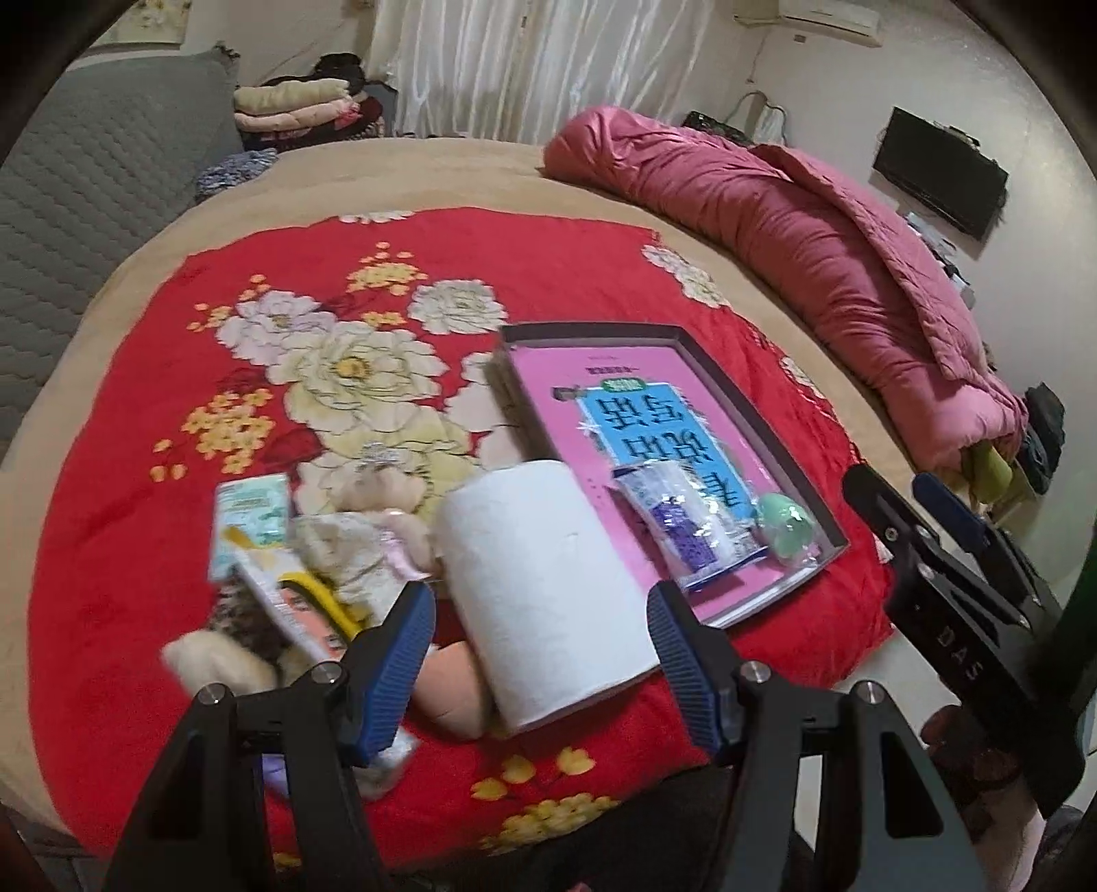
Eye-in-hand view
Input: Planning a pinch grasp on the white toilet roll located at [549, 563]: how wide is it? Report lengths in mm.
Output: 83
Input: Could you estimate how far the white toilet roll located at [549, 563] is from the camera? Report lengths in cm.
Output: 18.9
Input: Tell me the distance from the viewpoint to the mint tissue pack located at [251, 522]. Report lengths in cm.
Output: 21.1
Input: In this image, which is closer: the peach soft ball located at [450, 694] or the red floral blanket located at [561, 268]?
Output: peach soft ball
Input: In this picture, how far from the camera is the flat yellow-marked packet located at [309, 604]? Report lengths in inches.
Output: 6.7
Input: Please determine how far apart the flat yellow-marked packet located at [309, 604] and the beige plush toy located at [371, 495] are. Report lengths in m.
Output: 0.086
